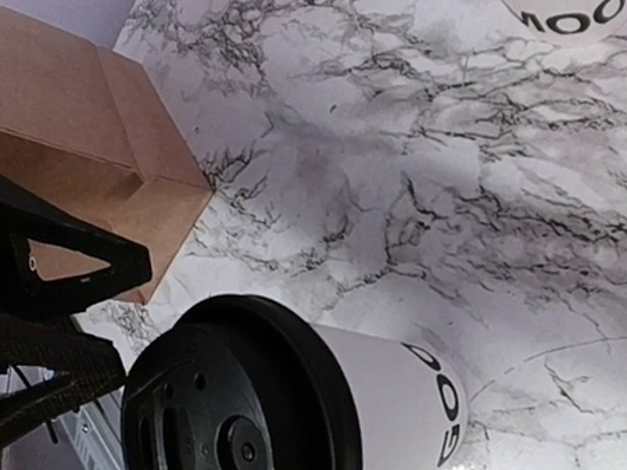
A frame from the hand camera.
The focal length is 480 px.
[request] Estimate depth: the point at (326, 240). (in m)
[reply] 0.263 m
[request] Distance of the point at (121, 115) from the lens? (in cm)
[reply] 34.9 cm
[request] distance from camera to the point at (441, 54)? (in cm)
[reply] 23.7 cm
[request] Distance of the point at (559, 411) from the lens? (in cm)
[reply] 16.5 cm
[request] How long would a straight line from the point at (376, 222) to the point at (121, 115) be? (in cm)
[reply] 22.9 cm
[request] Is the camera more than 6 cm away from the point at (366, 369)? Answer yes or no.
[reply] Yes
